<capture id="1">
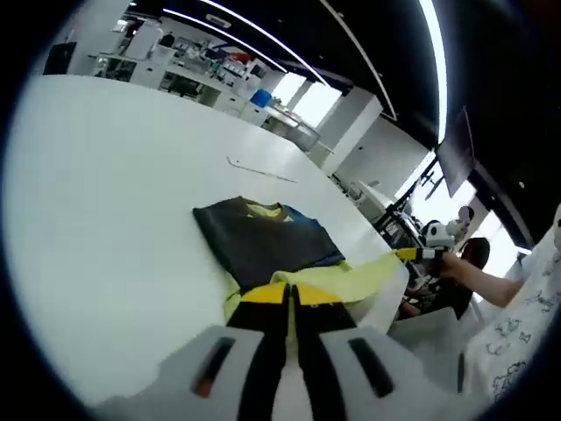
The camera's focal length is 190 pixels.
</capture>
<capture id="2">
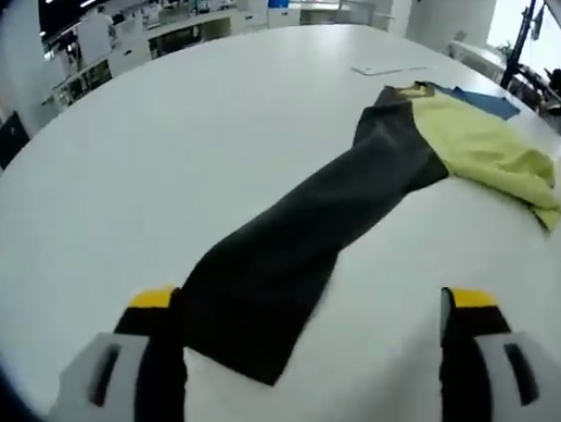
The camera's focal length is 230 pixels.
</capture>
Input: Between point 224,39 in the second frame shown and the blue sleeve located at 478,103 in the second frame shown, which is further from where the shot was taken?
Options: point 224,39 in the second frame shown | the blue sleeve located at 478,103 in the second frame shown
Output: point 224,39 in the second frame shown
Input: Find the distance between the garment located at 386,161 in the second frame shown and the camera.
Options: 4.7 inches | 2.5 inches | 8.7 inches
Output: 8.7 inches
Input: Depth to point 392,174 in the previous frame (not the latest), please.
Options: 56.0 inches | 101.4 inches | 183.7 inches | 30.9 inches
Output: 183.7 inches
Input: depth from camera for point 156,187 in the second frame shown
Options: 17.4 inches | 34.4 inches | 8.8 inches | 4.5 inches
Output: 8.8 inches
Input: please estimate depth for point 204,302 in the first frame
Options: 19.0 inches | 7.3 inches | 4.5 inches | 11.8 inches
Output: 7.3 inches
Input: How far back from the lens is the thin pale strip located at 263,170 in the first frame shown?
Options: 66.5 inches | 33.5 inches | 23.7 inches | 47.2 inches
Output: 23.7 inches
